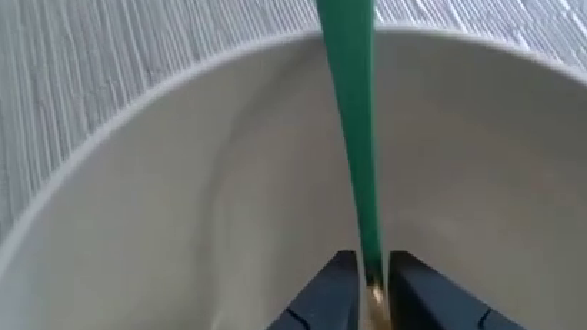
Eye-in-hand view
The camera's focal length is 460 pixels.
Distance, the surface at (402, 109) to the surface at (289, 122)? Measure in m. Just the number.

0.024

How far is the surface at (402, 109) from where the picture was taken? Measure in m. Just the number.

0.099

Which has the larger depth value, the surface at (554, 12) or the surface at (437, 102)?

surface at (554, 12)

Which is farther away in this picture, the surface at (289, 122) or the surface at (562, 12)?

surface at (562, 12)

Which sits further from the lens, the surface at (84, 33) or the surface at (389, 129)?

surface at (84, 33)

